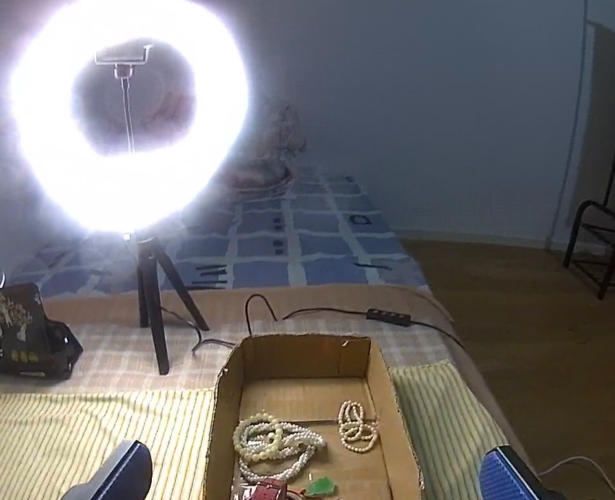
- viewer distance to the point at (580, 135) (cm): 170
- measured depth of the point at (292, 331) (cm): 59
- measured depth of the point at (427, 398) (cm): 44
